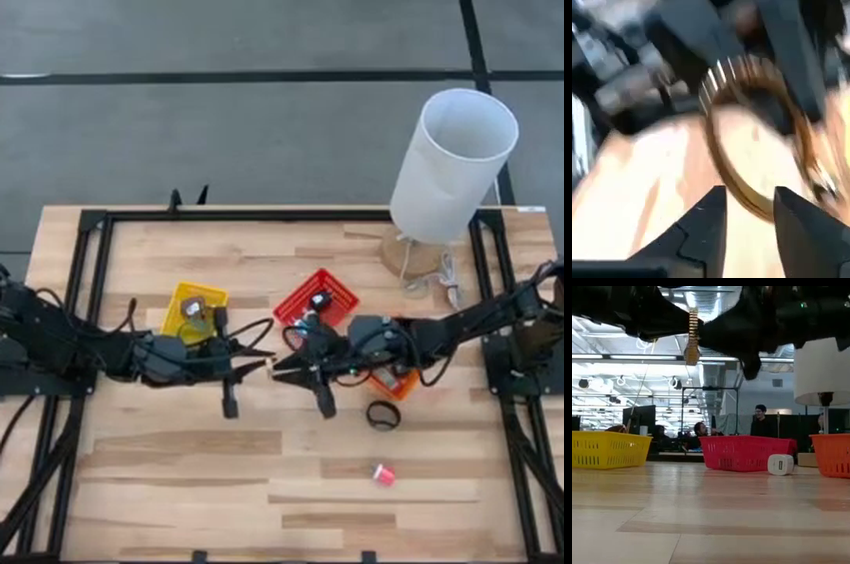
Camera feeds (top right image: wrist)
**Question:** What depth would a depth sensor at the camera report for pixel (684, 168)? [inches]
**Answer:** 16.8

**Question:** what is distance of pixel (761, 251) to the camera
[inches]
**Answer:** 11.2

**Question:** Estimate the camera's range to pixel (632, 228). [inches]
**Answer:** 14.3

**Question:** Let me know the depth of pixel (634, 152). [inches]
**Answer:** 19.9

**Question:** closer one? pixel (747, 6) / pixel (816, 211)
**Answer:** pixel (816, 211)

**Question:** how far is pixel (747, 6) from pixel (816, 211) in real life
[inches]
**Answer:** 3.8

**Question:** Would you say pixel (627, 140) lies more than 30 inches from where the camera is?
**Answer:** Nope.

